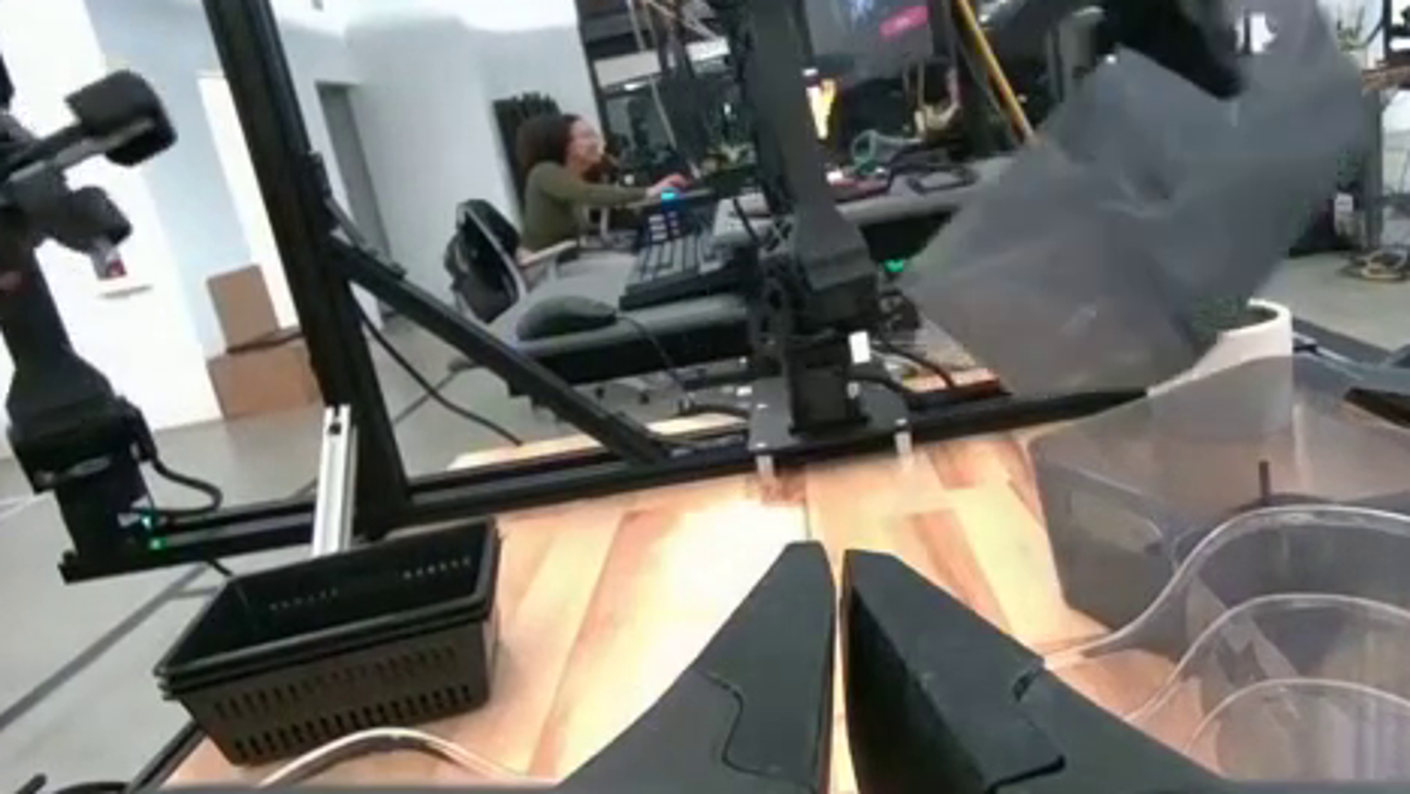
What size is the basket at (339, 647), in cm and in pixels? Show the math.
Actual size ≈ 15.4 cm
Edge pixels: (165, 689), (489, 615)
Size in pixels = √((489 - 165)² + (689 - 615)²) = 332 px
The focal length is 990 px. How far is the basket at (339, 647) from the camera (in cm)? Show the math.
Distance from the camera = focal length × actual size / size in pixels = 990 × 15.4 / 332 = 45.9 cm
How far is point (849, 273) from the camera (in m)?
0.722
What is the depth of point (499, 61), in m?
4.648
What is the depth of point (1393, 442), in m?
0.510
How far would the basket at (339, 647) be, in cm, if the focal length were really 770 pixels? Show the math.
Distance from the camera = focal length × actual size / size in pixels = 770 × 15.4 / 332 = 35.7 cm
